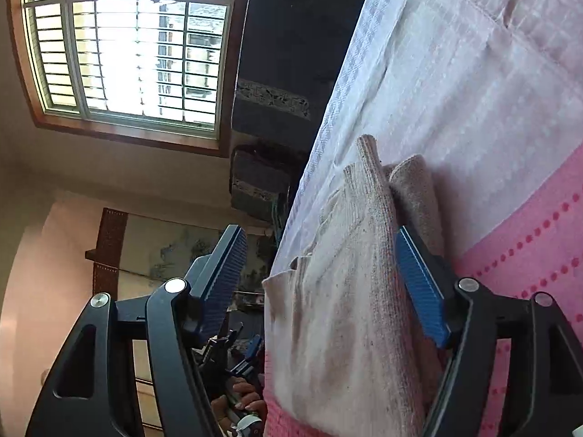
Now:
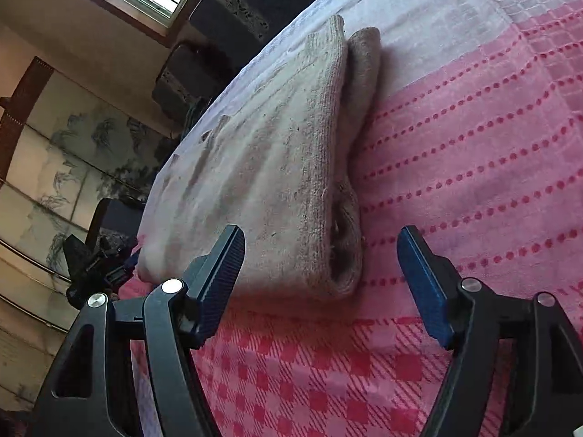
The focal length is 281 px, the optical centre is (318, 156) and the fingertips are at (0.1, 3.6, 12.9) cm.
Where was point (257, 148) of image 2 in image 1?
[343, 326]
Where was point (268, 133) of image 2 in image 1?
[348, 312]
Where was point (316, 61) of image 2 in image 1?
[364, 223]
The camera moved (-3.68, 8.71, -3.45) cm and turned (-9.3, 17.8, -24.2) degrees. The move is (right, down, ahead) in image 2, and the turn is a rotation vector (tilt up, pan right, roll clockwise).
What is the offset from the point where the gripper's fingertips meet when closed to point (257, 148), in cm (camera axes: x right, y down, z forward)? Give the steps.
In image 1: (343, 326)
Lens distortion: too large to triangulate
Depth ≈ 20.7 cm
Right of the camera = (x - centre x) * depth / focal length = (257 - 318) * 20.7 / 281 = -4.5 cm
Down from the camera = (y - centre y) * depth / focal length = (148 - 156) * 20.7 / 281 = -0.6 cm
From the fingertips = (right, down, depth) - fingertips = (-4.5, -0.6, 20.7) - (0.1, 3.6, 12.9) = (-4.6, -4.2, 7.8) cm
Would closing now pinch that exact spot? no
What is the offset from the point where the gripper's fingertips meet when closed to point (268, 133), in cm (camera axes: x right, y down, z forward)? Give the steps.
In image 1: (348, 312)
Lens distortion: too large to triangulate
Depth ≈ 20.6 cm
Right of the camera = (x - centre x) * depth / focal length = (268 - 318) * 20.6 / 281 = -3.7 cm
Down from the camera = (y - centre y) * depth / focal length = (133 - 156) * 20.6 / 281 = -1.7 cm
From the fingertips = (right, down, depth) - fingertips = (-3.7, -1.7, 20.6) - (0.1, 3.6, 12.9) = (-3.8, -5.3, 7.7) cm
Would closing now pinch that exact spot? no
